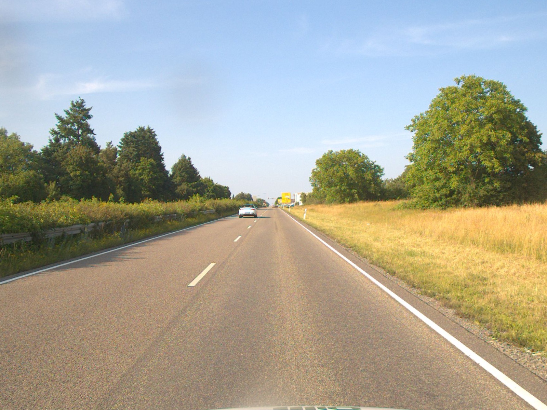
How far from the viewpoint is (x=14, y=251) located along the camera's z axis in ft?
44.6

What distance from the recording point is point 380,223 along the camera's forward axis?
1387 inches

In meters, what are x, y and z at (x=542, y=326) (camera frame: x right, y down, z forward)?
(3.48, 1.50, 7.07)

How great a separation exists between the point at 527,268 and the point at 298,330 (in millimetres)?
9147

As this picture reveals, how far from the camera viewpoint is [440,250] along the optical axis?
19.3 m

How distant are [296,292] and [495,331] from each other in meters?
3.55

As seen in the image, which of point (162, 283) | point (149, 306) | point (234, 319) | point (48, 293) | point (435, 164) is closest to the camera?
point (234, 319)

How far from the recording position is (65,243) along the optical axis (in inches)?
639

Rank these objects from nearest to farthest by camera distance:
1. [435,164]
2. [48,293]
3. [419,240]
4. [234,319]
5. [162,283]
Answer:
[234,319], [48,293], [162,283], [419,240], [435,164]

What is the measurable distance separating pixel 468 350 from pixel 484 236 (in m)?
13.8

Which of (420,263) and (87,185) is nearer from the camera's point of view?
(420,263)

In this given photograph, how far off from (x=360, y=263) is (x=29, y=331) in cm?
916

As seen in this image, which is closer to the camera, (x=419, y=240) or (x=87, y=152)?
(x=419, y=240)

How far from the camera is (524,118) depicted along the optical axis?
51265 mm

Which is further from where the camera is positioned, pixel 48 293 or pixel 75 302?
pixel 48 293

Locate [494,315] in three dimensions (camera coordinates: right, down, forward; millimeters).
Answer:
(3110, 1483, 7712)

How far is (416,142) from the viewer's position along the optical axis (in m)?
53.8

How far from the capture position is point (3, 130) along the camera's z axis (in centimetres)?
7518

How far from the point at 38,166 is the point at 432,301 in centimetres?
7150

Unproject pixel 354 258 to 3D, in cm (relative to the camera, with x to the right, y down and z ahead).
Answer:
(231, 146, 1574)

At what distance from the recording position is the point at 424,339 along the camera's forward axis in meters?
6.30

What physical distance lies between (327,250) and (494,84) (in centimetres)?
3634

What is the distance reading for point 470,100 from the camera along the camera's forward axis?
45752 millimetres
